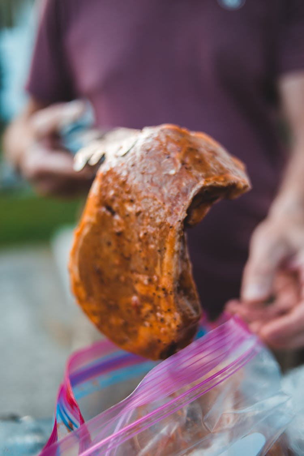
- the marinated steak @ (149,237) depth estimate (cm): 39.2
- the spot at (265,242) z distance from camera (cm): 50.9
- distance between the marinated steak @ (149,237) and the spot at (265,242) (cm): 16.1
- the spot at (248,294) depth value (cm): 49.4
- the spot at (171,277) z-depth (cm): 38.5
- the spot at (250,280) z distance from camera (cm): 49.0
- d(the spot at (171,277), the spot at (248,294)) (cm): 13.6
